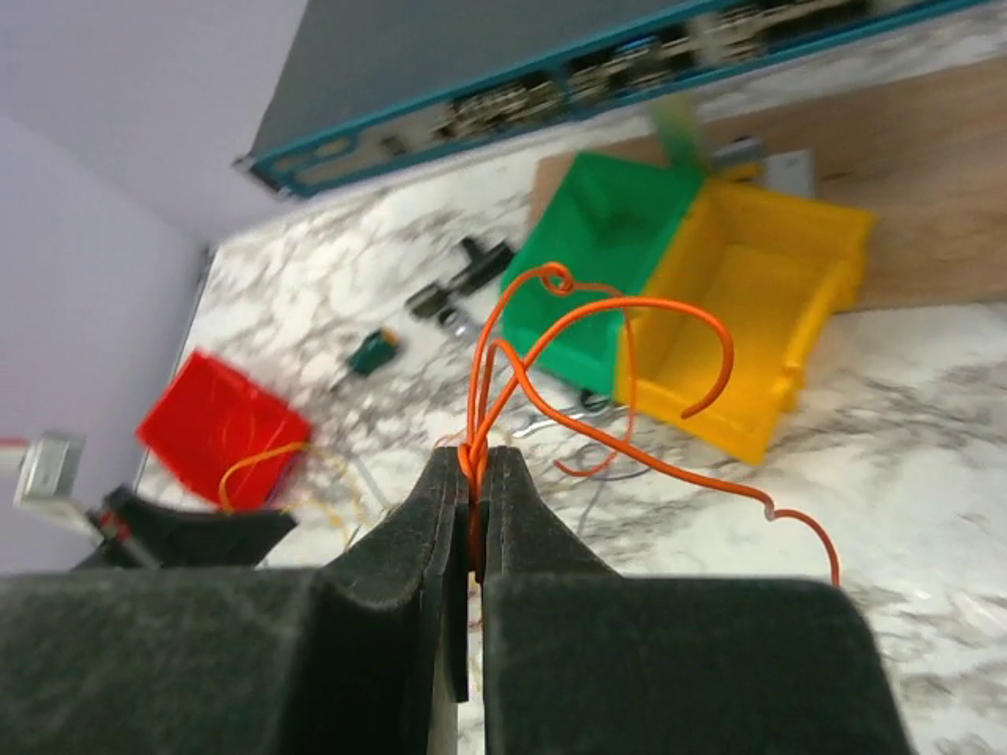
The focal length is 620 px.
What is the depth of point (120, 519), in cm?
38.7
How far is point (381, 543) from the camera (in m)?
0.087
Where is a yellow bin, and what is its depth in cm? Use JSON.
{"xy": [767, 260], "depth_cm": 50.1}
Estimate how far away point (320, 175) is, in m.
0.388
